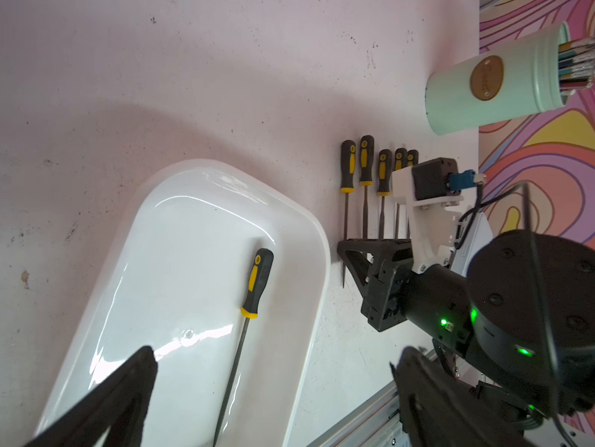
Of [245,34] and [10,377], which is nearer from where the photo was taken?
[10,377]

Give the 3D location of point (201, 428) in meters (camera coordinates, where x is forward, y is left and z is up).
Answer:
(0.218, 0.087, -0.171)

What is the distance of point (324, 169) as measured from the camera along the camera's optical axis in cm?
30.7

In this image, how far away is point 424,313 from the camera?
234mm

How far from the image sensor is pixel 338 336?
0.333 m

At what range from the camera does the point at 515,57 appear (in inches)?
14.49

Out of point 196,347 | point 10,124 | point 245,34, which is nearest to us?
point 10,124

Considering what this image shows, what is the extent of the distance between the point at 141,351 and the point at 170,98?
0.183 m

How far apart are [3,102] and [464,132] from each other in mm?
700

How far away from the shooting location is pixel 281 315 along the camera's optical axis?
0.250 metres

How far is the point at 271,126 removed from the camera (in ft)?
0.843

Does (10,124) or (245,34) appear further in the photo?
(245,34)

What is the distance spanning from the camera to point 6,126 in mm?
135

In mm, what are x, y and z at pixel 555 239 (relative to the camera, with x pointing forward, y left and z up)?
(151, -141, -8)

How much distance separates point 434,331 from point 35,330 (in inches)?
11.80

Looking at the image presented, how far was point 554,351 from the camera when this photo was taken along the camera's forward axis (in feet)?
0.420

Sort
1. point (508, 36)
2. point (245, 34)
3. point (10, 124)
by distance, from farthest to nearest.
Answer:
1. point (508, 36)
2. point (245, 34)
3. point (10, 124)

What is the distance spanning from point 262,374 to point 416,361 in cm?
19.8

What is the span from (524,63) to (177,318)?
513mm

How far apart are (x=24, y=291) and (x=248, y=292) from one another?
0.515 ft

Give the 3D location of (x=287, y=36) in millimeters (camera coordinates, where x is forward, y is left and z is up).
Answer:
(266, 12, 189)

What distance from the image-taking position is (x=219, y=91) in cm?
22.0

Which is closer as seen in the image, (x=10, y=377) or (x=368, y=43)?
(x=10, y=377)
